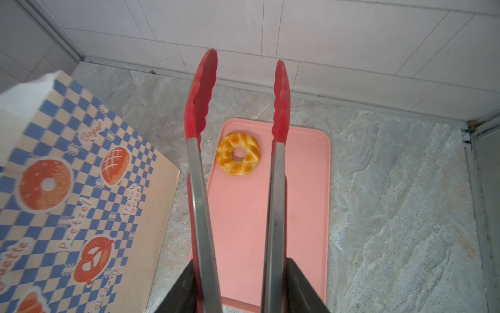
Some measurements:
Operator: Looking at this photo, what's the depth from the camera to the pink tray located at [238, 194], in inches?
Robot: Along the camera's viewing axis, the pink tray located at [238, 194] is 15.7in out.
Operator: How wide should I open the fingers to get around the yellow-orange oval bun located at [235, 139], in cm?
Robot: The width across the yellow-orange oval bun located at [235, 139] works out to 10.2cm.
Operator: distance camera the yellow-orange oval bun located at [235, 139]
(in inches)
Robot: The camera is separated from the yellow-orange oval bun located at [235, 139] by 16.4in.
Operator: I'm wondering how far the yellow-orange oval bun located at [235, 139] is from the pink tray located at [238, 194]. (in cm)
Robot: Measured point to point, the pink tray located at [238, 194] and the yellow-orange oval bun located at [235, 139] are 12.1cm apart.
